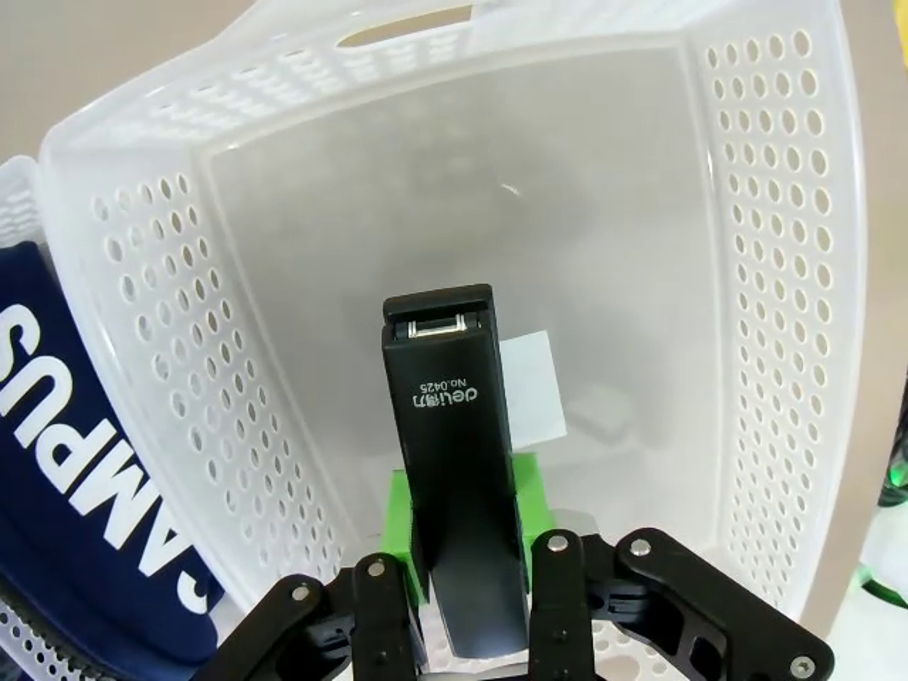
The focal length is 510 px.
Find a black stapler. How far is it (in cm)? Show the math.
Position in the image: (457, 468)
Edge pixels: (408, 481), (513, 468)
Size in pixels = sqrt((513 - 408)^2 + (481 - 468)^2) = 106 px
Actual size ≈ 2.7 cm
Depth = focal length * actual size / size in pixels = 510 * 2.7 / 106 = 13.0 cm
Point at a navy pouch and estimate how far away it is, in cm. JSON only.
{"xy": [78, 511], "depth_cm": 15.5}
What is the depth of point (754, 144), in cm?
14.1
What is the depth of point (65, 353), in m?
0.164
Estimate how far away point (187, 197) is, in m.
0.157
